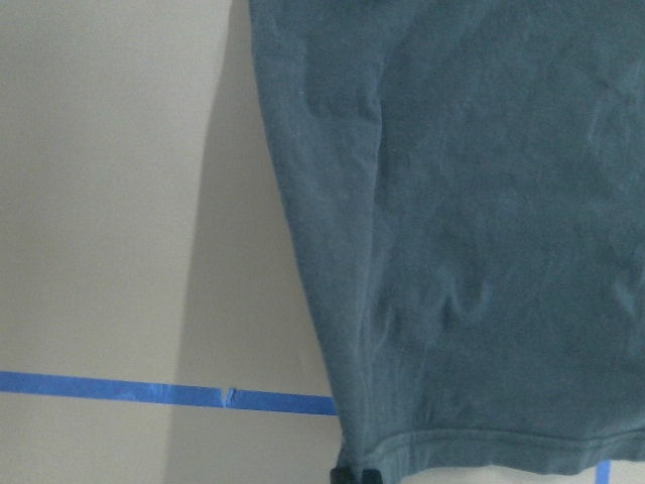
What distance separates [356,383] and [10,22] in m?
0.242

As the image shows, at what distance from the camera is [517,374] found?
0.862ft

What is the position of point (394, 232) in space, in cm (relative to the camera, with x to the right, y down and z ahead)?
(3.9, -0.7, 25.3)

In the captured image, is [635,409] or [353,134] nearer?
[353,134]

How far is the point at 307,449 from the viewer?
0.826 ft

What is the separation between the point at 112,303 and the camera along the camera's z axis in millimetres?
237

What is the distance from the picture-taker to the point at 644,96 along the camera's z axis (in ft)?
0.948

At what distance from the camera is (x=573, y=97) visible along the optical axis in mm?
283

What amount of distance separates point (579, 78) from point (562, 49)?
2.0 cm

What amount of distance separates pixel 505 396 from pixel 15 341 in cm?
25.6

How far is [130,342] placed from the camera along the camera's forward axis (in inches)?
9.35

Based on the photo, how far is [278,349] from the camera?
9.89 inches

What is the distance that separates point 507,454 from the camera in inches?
10.33

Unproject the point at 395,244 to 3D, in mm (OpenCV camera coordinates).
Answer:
(39, 0, 253)

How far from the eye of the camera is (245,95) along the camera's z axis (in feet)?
0.832

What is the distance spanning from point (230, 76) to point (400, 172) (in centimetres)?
10.6

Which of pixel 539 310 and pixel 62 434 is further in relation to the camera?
pixel 539 310

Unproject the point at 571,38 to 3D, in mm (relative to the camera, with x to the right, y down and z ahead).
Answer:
(152, -126, 285)

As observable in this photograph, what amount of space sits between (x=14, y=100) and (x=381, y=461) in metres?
0.257

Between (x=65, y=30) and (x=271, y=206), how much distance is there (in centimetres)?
13.7

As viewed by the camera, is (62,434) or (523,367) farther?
(523,367)
